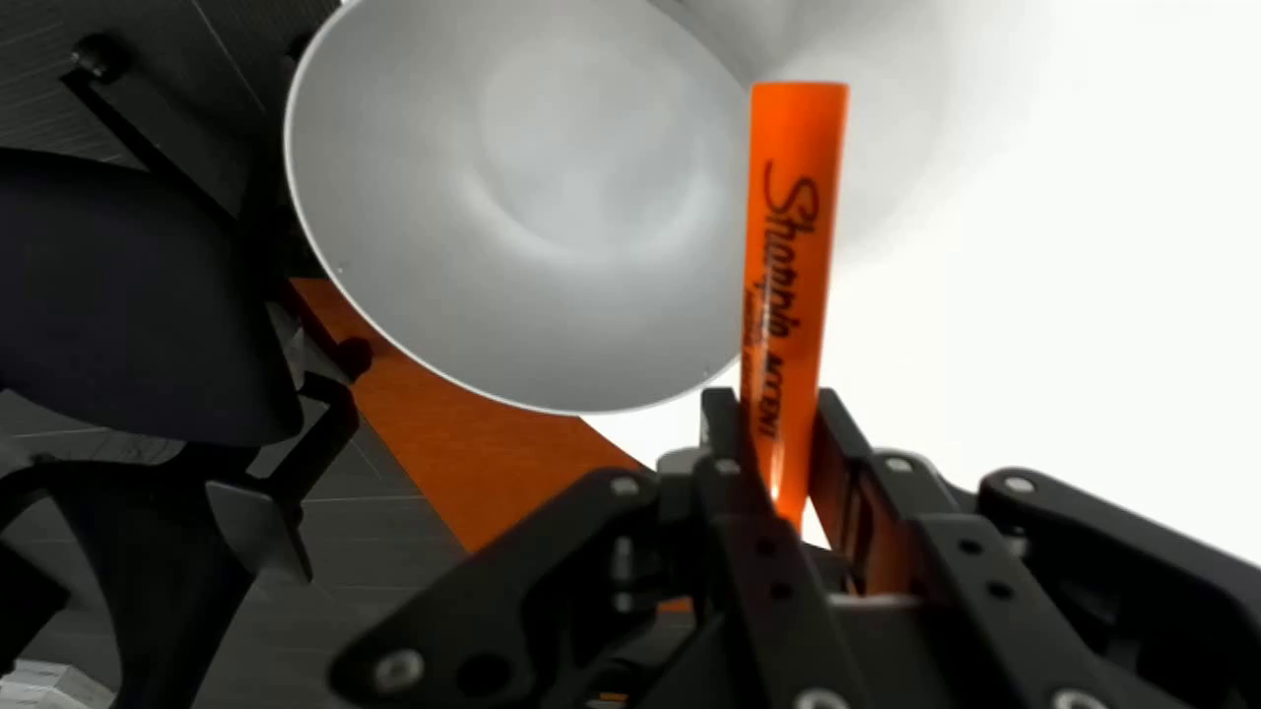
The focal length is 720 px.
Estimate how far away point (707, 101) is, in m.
0.265
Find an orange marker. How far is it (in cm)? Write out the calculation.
Location: (790, 276)
Edges: (744, 300), (824, 308)
Size in pixels = √((824 - 744)² + (308 - 300)²) = 80 px
Physical size ≈ 1.6 cm
Distance from the camera = focal length · physical size / size in pixels = 720 · 1.6 / 80 = 14.4 cm
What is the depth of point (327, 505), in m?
2.290
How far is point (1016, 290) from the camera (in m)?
0.304
